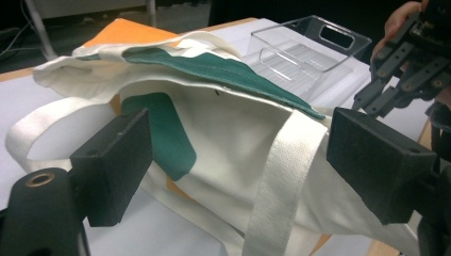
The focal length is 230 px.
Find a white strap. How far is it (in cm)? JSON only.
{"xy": [299, 136], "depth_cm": 13.0}
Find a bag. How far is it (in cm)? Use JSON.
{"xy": [239, 136], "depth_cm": 19.3}
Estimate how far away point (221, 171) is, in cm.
19.3
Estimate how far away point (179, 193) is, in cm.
23.2
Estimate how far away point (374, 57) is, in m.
0.226
